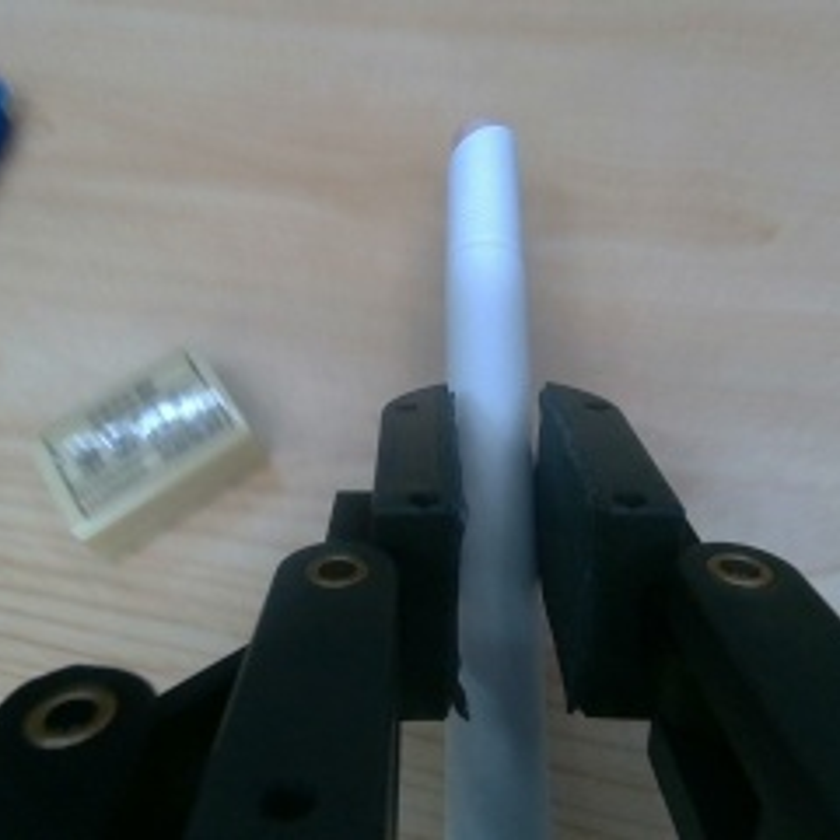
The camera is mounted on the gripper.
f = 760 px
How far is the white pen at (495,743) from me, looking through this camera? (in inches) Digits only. 3.4
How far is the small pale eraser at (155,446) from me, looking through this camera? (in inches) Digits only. 4.9
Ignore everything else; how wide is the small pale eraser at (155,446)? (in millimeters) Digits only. 31
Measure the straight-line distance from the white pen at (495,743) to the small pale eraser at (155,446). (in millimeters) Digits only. 72
